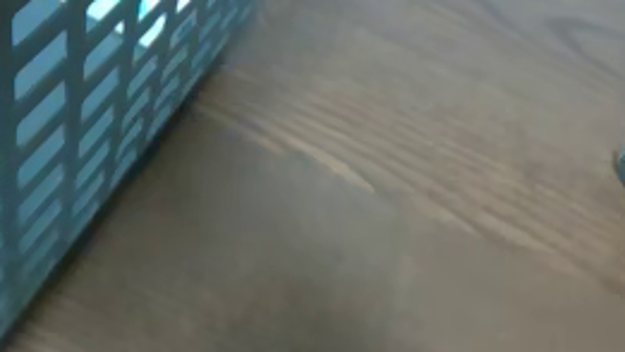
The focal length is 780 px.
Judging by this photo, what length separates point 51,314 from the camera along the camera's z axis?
406 mm

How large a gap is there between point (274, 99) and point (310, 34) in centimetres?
7.2

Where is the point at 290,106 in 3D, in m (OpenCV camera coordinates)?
(-0.012, -0.045, 0.523)

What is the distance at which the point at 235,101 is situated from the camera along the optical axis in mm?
516

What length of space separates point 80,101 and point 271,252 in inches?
6.68

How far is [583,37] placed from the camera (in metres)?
0.637

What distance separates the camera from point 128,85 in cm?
35.6

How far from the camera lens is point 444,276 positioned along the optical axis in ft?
1.516

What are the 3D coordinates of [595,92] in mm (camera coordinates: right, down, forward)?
(224, -67, 596)

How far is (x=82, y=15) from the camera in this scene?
275 mm

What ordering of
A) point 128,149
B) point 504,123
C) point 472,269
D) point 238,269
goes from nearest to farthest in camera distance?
point 128,149, point 238,269, point 472,269, point 504,123

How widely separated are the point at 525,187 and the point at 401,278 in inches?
4.92

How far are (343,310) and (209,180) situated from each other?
112 mm

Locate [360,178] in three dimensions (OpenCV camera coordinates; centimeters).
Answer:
(3.2, 0.2, 49.6)

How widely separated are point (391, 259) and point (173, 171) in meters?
0.137

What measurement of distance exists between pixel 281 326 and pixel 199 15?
165mm

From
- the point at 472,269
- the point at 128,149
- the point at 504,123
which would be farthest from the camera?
the point at 504,123

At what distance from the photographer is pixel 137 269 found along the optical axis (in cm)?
43.0

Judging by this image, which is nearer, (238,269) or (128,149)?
(128,149)

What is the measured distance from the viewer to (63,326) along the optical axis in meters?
0.403

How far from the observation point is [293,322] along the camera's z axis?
1.399 ft

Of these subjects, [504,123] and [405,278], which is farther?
[504,123]

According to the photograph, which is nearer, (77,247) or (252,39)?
(77,247)
